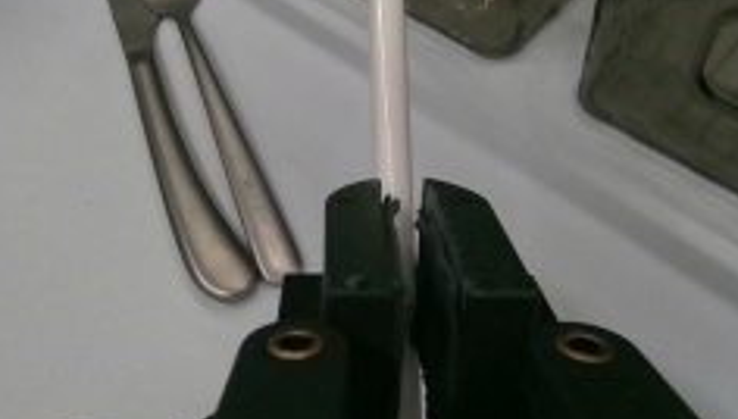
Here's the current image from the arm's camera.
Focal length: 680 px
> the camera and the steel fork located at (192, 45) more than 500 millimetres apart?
no
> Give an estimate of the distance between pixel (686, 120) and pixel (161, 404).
Pixel (686, 120) and pixel (161, 404) sit about 165 millimetres from each other.
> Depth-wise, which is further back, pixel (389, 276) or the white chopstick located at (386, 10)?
Comparing pixel (389, 276) with the white chopstick located at (386, 10), the object at greater depth is the white chopstick located at (386, 10).
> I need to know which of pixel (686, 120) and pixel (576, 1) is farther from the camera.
Of pixel (686, 120) and pixel (576, 1), the more distant from the viewpoint is pixel (576, 1).
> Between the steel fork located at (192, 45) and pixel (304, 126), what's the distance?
Straight-line distance, the steel fork located at (192, 45) to pixel (304, 126): 62 millimetres.
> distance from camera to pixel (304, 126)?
The range from the camera to pixel (304, 126) is 229 millimetres.
